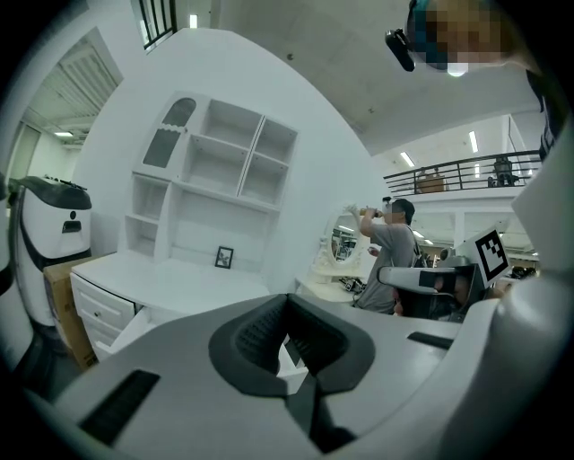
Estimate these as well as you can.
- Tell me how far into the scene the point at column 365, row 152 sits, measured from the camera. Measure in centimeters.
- About 166.7 centimeters.
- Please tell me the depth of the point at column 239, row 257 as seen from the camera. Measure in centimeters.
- The depth is 107.9 centimeters.
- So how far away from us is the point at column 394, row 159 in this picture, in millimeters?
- Approximately 4287 millimeters.
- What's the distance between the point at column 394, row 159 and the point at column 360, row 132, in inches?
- 69.9 inches or so.
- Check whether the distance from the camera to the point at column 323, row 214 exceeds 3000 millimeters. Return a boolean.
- False
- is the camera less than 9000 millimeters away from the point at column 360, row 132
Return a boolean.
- True
